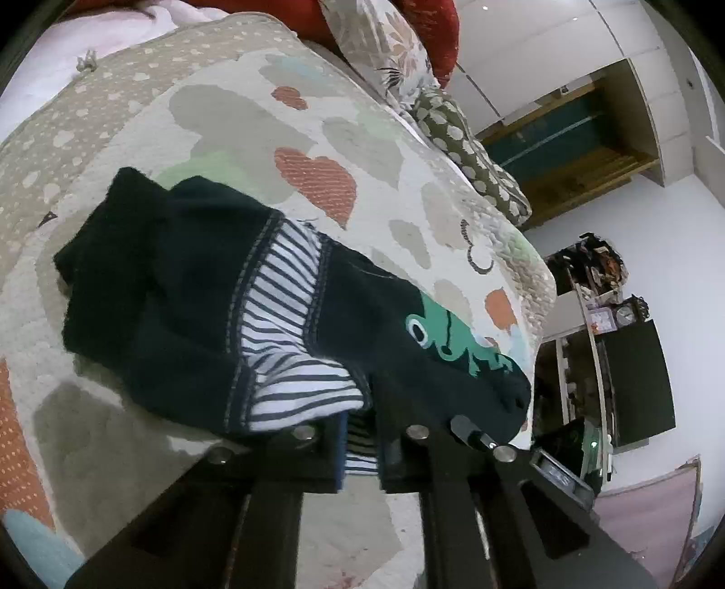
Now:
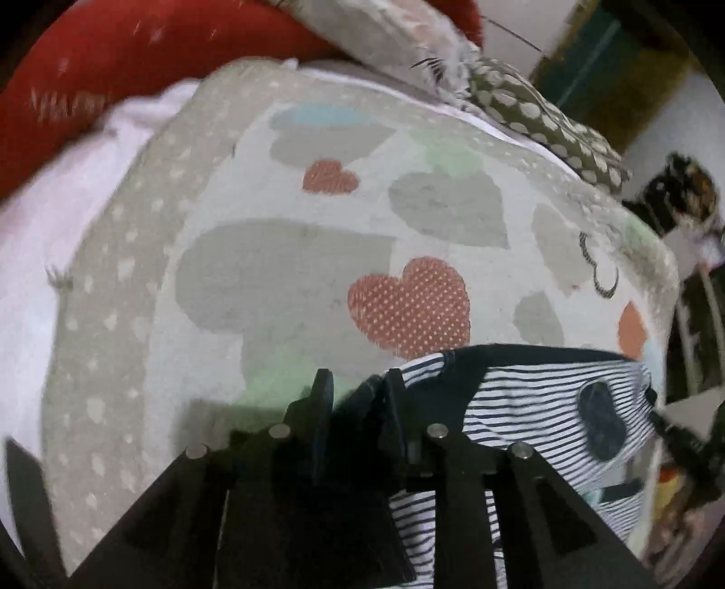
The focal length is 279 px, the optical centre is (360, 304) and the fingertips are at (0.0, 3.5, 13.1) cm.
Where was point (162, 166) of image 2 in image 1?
[188, 44]
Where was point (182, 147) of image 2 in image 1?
[205, 41]
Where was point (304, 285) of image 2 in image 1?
[251, 133]
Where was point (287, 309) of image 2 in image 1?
[235, 138]
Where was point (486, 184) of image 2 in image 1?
[394, 150]
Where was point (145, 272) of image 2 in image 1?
[154, 83]
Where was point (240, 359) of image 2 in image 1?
[193, 146]
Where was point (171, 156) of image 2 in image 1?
[195, 42]
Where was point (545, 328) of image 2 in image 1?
[415, 247]
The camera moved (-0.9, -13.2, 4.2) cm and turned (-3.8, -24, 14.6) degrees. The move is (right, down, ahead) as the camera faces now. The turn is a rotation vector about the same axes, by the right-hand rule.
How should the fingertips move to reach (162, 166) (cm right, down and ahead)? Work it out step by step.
Same point in image 1: (188, 44)
Lens distortion: too large to triangulate
Depth by eye ~ 17.3 cm
Right of the camera ~ -17.0 cm
Down from the camera ~ -11.9 cm
Offset = (right, down, depth) - fingertips = (-17.0, -11.9, 17.3) - (0.0, 3.5, 13.1) = (-17.0, -15.4, 4.2) cm
Would closing now pinch that exact spot? no
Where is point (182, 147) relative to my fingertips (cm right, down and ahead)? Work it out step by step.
Same point in image 1: (205, 41)
Lens distortion: too large to triangulate
Depth by eye ~ 18.4 cm
Right of the camera ~ -16.0 cm
Down from the camera ~ -14.1 cm
Offset = (right, down, depth) - fingertips = (-16.0, -14.1, 18.4) - (0.0, 3.5, 13.1) = (-16.0, -17.6, 5.3) cm
Would closing now pinch that exact spot? no
